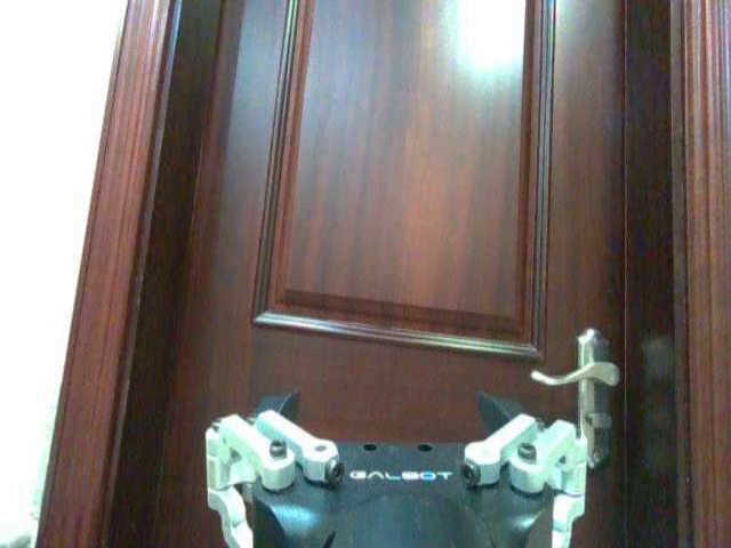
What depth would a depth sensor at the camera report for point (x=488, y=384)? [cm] Seen from the camera, point (x=488, y=384) lies at a depth of 54.9 centimetres.
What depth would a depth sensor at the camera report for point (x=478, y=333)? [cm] Seen from the camera, point (x=478, y=333) lies at a depth of 56.0 centimetres.
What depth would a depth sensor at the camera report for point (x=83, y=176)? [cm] Seen from the camera, point (x=83, y=176) lies at a depth of 52.2 centimetres.
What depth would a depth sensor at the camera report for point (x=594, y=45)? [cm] Seen from the camera, point (x=594, y=45) lies at a depth of 61.6 centimetres.
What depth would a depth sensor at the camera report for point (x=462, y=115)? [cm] Seen from the camera, point (x=462, y=115) lies at a depth of 60.6 centimetres.
